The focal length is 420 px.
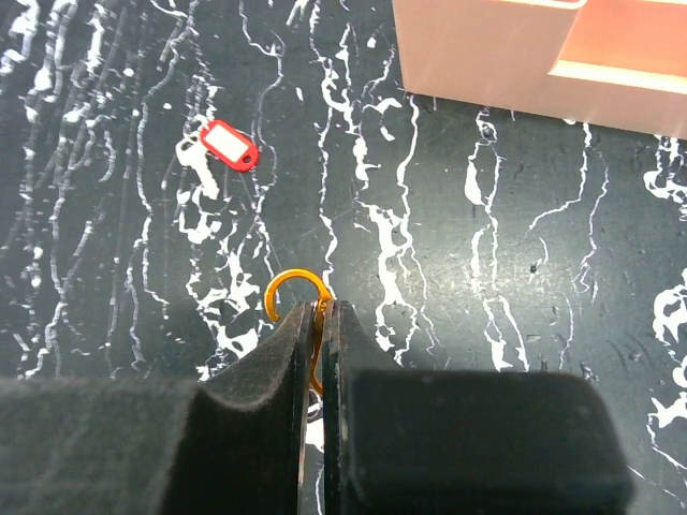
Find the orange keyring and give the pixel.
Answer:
[292,285]

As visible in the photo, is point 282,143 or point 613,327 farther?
point 282,143

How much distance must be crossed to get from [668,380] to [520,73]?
180 millimetres

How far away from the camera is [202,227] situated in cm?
28.9

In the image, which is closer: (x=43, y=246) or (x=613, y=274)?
(x=613, y=274)

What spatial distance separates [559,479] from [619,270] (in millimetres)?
241

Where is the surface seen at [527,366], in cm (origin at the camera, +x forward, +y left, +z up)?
(23.4, -10.2, -5.8)

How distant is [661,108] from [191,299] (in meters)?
0.294

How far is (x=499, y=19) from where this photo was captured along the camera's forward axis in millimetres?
189

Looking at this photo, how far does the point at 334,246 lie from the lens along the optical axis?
268 mm

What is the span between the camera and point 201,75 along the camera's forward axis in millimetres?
309

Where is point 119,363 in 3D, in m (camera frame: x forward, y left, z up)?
(0.285, 0.153, -0.069)

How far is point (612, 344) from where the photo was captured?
0.746 ft

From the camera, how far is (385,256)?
0.853 ft

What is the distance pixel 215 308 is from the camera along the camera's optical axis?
0.911ft

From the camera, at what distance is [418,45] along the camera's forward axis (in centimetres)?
22.5

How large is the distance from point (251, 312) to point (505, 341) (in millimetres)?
155

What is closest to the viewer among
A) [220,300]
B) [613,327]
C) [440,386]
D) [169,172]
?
[440,386]
